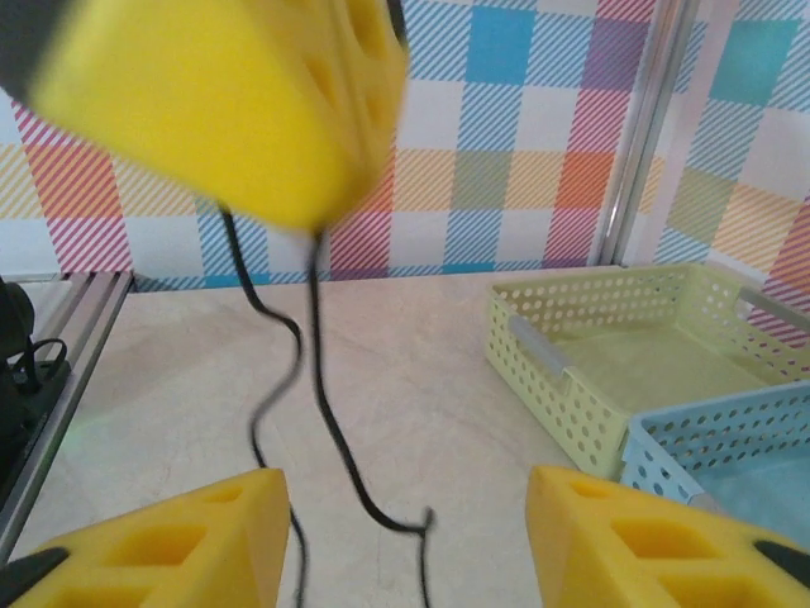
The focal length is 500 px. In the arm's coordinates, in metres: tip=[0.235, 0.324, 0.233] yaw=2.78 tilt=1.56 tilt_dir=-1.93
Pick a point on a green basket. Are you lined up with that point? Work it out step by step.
Green basket: pixel (557, 380)
Where the gripper would land, going straight down: below the image
Offset right in the image ≈ 0.135 m
Offset up in the image ≈ 0.259 m
Image right, in the arm's axes = (cos(yaw), sin(yaw)) = (cos(2.78), sin(2.78)) = (-0.935, 0.354)
Image up, in the arm's axes = (-sin(yaw), cos(yaw)) = (-0.354, -0.935)
Move = offset right × image right + offset up × image up = 0.135 × (-0.935, 0.354) + 0.259 × (-0.354, -0.935) = (-0.218, -0.194) m
Target = tip + move = (0.235, 0.324) + (-0.218, -0.194) = (0.017, 0.130) m
Length of the move = √((-0.218)² + (-0.194)²) = 0.292 m
Lined up (within 0.02 m)? 0.292 ≥ 0.02, so no
